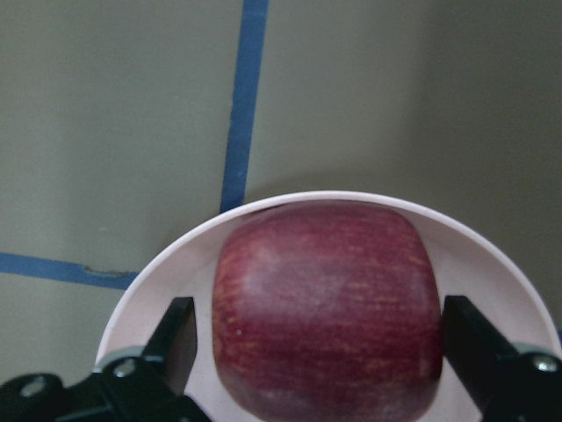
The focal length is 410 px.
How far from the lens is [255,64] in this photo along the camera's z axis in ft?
0.53

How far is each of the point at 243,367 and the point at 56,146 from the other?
11.8cm

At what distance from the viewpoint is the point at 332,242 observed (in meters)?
0.14

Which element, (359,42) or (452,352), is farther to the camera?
(359,42)

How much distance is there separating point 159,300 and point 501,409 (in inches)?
4.99

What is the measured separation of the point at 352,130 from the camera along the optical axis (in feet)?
0.54

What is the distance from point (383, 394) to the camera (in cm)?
12.6

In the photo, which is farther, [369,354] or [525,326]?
[525,326]

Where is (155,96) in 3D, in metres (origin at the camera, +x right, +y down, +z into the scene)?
(-0.052, -0.046, 0.163)

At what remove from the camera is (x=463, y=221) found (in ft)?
0.56

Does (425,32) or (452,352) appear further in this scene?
(425,32)

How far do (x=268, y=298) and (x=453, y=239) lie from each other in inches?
3.08

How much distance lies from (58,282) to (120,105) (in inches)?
3.28

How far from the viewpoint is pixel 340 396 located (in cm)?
12.6

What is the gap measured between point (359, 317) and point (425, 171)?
72 mm

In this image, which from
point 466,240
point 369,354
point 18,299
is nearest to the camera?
point 369,354

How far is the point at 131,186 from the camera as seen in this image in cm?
17.0

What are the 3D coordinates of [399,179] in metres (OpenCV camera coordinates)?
(0.047, -0.012, 0.167)

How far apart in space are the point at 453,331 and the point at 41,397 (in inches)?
4.64

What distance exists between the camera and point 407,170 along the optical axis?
16.6cm

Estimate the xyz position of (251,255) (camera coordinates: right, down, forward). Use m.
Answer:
(-0.011, 0.015, 0.136)

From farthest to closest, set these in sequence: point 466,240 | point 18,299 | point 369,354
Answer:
point 18,299
point 466,240
point 369,354

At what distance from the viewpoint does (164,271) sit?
161 millimetres
